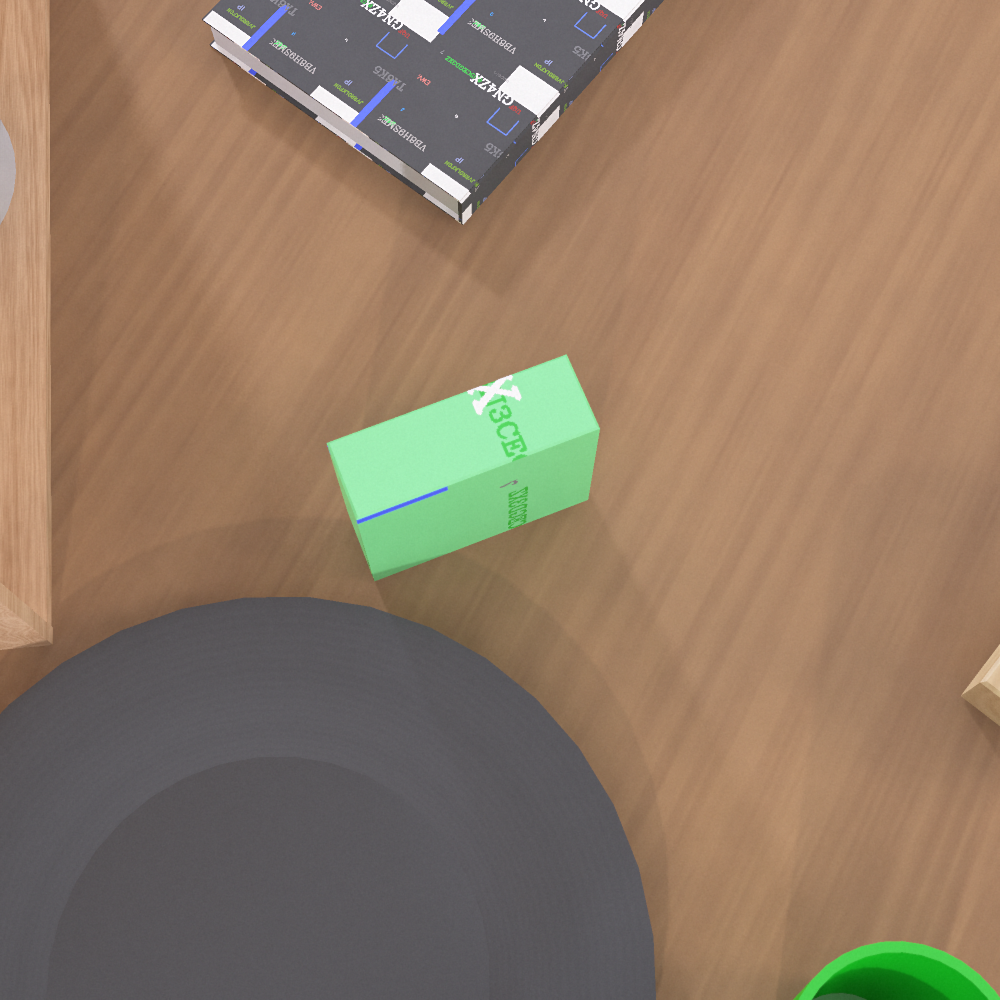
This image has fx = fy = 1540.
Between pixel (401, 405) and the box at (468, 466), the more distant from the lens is pixel (401, 405).
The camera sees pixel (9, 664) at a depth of 21.6 inches.
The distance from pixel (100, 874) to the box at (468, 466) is 7.4 inches.
